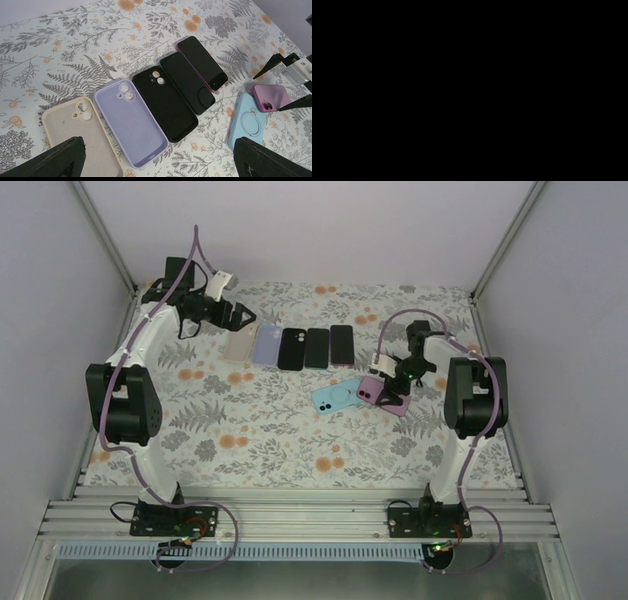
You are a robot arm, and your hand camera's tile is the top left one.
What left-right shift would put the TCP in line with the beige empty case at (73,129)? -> Estimate: 13.7 centimeters to the left.
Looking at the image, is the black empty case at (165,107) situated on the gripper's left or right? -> I'd say right.
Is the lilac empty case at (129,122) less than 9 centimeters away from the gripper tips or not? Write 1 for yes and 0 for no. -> 0
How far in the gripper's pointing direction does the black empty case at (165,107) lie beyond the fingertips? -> Something like 20.1 centimeters.
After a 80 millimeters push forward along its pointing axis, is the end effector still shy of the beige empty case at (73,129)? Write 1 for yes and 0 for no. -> 1
